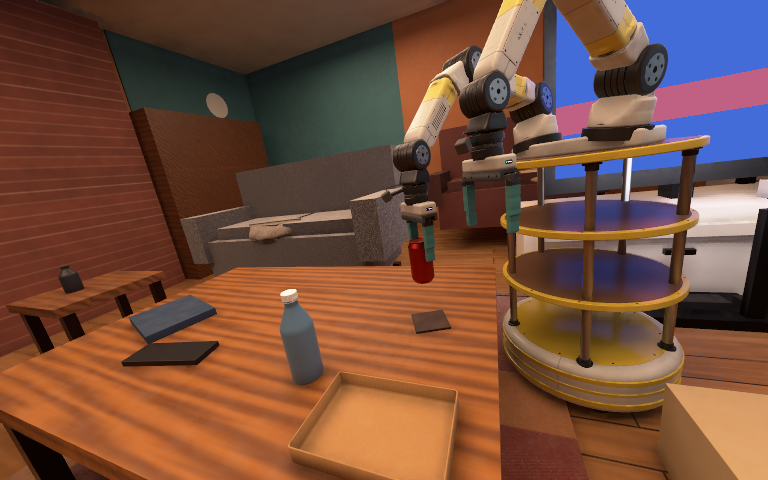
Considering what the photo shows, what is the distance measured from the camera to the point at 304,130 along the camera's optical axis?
14.628 feet

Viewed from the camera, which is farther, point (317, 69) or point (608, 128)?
point (317, 69)

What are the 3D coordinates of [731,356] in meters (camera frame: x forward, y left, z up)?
(1.128, -1.423, -0.477)

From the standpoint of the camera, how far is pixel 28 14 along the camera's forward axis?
224.4 cm

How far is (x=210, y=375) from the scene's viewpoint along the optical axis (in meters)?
0.724

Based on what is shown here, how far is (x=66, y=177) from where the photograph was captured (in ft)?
7.891

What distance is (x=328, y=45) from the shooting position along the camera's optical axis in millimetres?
3950

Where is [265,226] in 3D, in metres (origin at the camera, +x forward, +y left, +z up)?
(2.172, 0.934, 0.106)

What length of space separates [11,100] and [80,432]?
122.54 inches

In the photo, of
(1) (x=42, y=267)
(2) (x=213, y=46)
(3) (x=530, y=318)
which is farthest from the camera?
(2) (x=213, y=46)

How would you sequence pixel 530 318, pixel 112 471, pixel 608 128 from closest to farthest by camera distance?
pixel 112 471
pixel 608 128
pixel 530 318

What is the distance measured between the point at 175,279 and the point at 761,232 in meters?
4.514

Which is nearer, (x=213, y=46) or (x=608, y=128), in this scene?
(x=608, y=128)

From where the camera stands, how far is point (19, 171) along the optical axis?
85.34 inches

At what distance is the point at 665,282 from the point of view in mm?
915

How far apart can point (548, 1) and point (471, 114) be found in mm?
1665

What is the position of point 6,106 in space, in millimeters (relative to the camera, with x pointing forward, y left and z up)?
(2123, 2908, 1029)

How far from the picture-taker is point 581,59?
5.178 ft

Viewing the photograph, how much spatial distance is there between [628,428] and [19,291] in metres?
3.853

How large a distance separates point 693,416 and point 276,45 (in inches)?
192.98

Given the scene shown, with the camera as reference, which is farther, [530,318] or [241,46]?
[241,46]

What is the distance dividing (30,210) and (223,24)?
259.6cm

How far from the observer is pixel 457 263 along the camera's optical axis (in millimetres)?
2578
